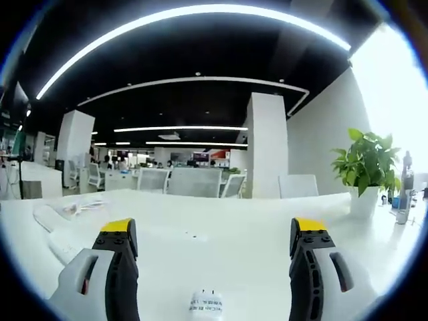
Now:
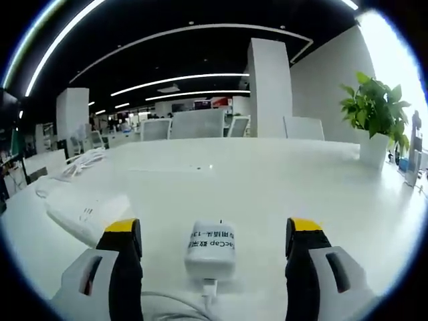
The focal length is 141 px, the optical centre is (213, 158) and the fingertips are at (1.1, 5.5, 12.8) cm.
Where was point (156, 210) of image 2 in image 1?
[155, 272]
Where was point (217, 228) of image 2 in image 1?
[210, 298]
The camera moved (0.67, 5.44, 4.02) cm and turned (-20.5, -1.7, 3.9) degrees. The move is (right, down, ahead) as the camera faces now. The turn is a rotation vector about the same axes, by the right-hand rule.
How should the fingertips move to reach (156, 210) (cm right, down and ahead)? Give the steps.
Match in image 1: (155, 272)
Lens distortion: too large to triangulate
Estimated depth ≈ 20.3 cm
Right of the camera ≈ -9.1 cm
Down from the camera ≈ 8.3 cm
From the fingertips = (right, down, depth) − fingertips = (-9.1, 8.3, 20.3) − (1.1, 5.5, 12.8) = (-10.2, 2.8, 7.5) cm
Between the fingers? no
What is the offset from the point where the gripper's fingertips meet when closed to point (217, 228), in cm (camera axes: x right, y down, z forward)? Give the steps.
Match in image 1: (210, 298)
Lens distortion: too large to triangulate
Estimated depth ≈ 10.7 cm
Right of the camera ≈ 0.3 cm
Down from the camera ≈ 5.8 cm
From the fingertips = (right, down, depth) − fingertips = (0.3, 5.8, 10.7) − (1.1, 5.5, 12.8) = (-0.8, 0.3, -2.1) cm
Between the fingers? yes
